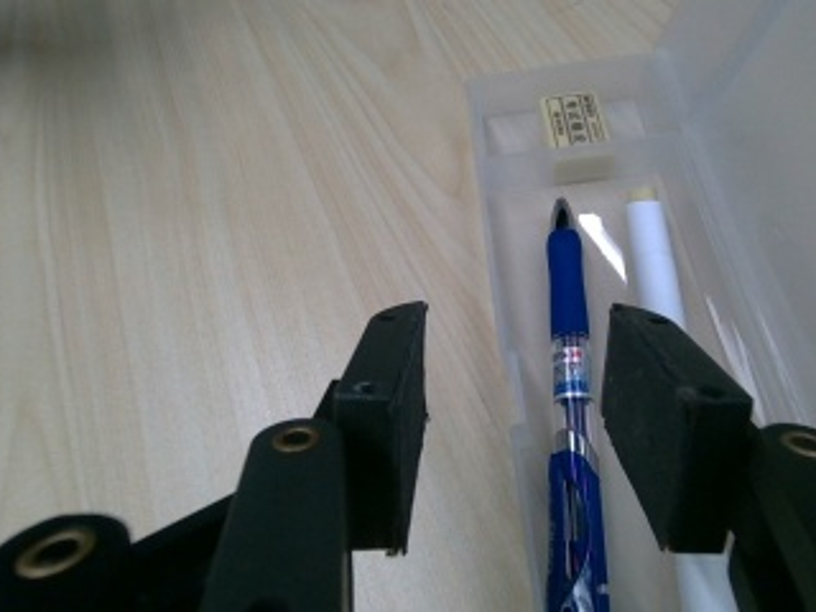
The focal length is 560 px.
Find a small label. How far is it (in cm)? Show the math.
Pixel: (572, 121)
Edge pixels: (543, 124), (601, 114)
Apparent span = √((601 − 543)² + (124 − 114)²) = 59 px
True span ≈ 2.2 cm
Depth = focal length × true span / apparent span = 560 × 2.2 / 59 = 20.9 cm
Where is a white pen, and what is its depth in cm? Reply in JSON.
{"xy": [659, 271], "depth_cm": 17.3}
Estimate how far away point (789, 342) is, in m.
0.16
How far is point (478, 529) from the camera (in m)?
0.15
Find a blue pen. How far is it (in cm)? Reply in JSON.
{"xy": [572, 422], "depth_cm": 15.4}
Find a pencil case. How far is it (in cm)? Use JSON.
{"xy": [740, 207], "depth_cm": 16.9}
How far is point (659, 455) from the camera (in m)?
0.08
